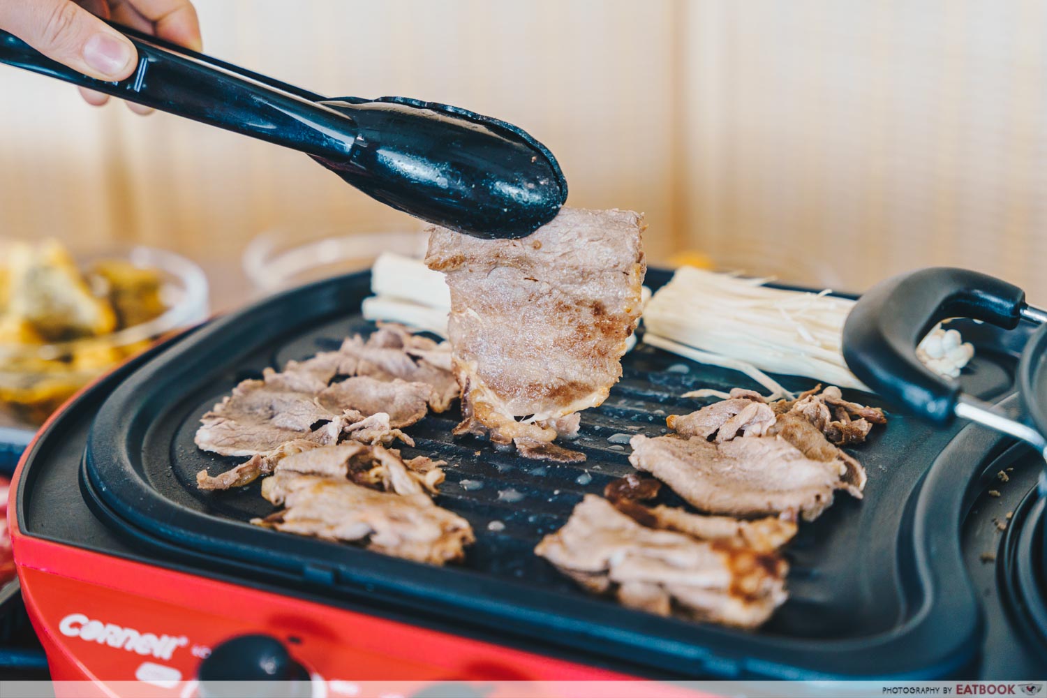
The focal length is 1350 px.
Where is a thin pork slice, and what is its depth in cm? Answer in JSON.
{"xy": [540, 322], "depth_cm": 49.3}
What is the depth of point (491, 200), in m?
0.456
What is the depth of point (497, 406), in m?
0.493
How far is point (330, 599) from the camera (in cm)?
41.4
